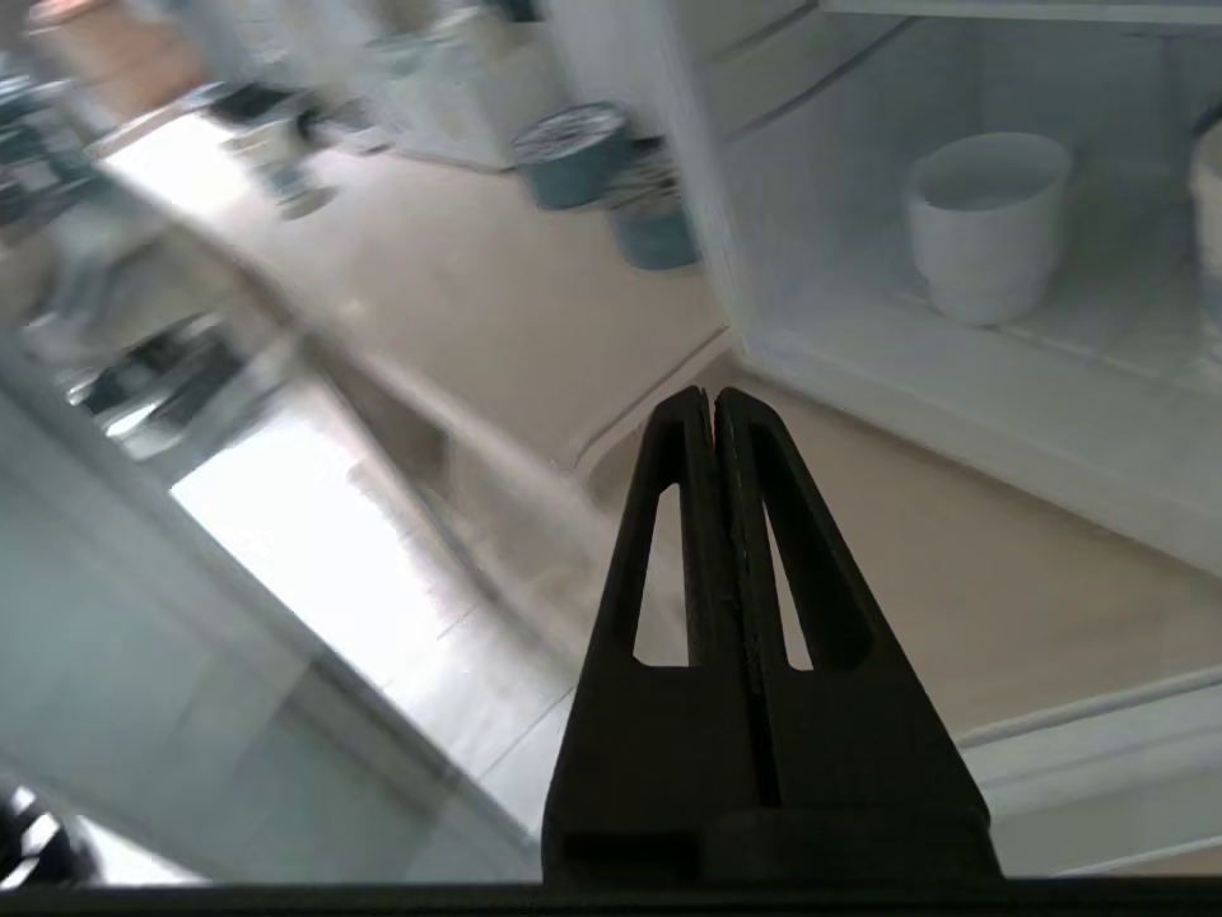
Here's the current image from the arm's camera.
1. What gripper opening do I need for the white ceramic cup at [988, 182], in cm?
7.4 centimeters
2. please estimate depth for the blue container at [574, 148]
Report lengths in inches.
33.1 inches
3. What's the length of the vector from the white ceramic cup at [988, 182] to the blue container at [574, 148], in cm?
51.1 centimeters
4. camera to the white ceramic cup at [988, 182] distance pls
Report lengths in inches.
16.9 inches
